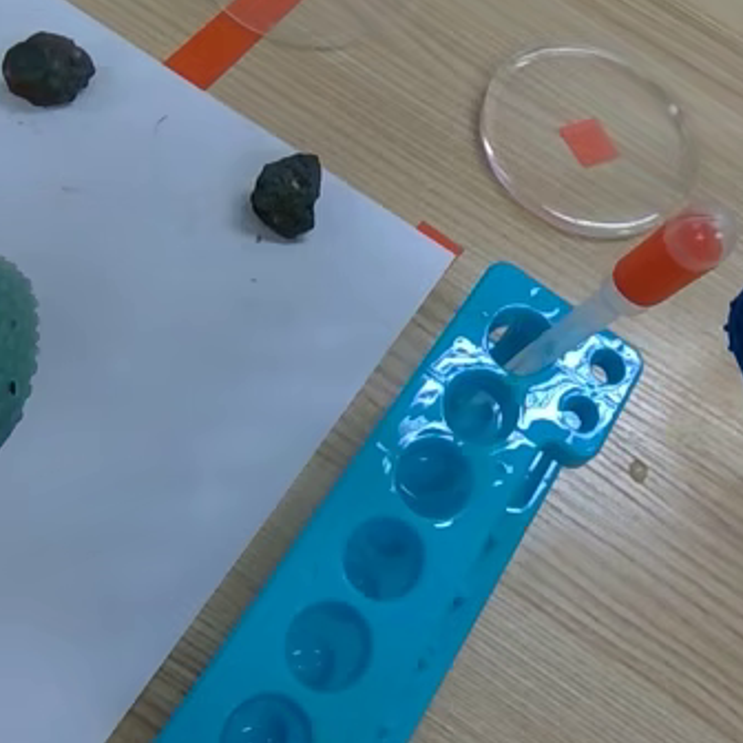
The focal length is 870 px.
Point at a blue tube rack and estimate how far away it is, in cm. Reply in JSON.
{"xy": [304, 715], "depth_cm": 17.8}
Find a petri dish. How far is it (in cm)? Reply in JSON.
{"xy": [589, 140], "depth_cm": 35.5}
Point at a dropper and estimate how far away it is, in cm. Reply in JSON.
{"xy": [697, 239], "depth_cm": 15.0}
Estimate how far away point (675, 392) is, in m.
0.314
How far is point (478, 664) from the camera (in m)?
0.258
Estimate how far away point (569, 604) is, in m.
0.272
